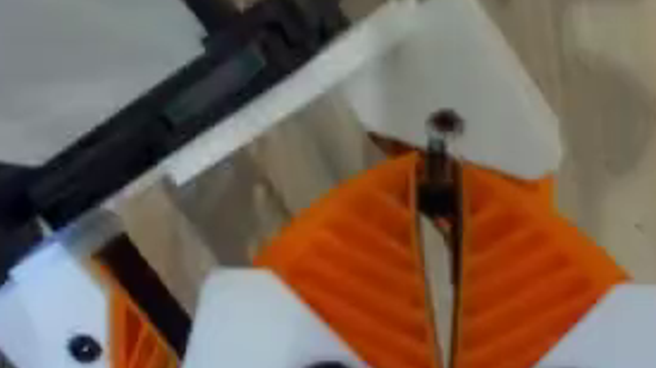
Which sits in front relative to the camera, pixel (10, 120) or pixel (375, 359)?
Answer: pixel (375, 359)
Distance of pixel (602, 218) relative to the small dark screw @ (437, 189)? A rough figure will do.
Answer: 10 in
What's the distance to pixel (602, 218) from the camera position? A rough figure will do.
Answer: 16 in
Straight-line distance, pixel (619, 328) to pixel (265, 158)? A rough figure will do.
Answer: 12 in
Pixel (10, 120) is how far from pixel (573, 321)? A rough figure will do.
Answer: 5 in
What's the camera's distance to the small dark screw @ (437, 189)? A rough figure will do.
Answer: 7 in
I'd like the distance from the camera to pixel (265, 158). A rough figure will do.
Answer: 17 in
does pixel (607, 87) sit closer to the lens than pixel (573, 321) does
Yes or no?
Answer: no
